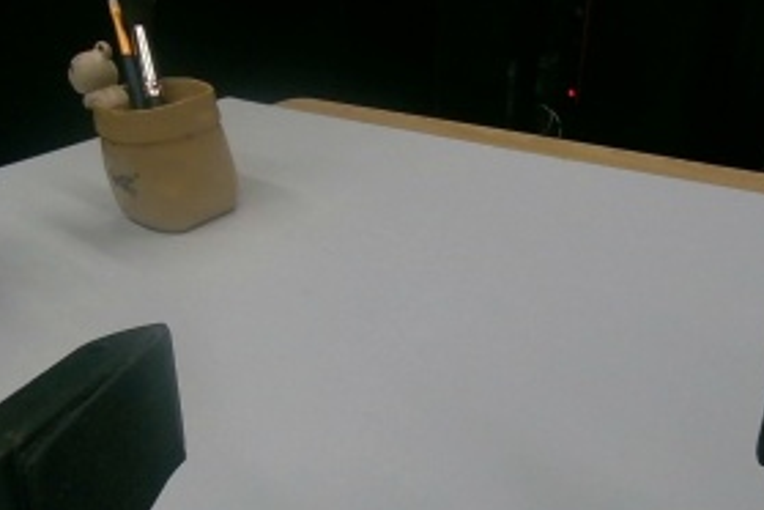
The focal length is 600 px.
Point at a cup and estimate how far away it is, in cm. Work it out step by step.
Location: (168, 163)
Edges: (153, 107), (186, 228)
Apparent size = √((186 − 153)² + (228 − 107)²) = 125 px
Physical size ≈ 7.3 cm
Depth = focal length × physical size ÷ apparent size = 600 × 7.3 ÷ 125 = 35.0 cm
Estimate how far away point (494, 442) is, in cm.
21.0
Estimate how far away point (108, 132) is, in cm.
34.9
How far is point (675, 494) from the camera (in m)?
0.187
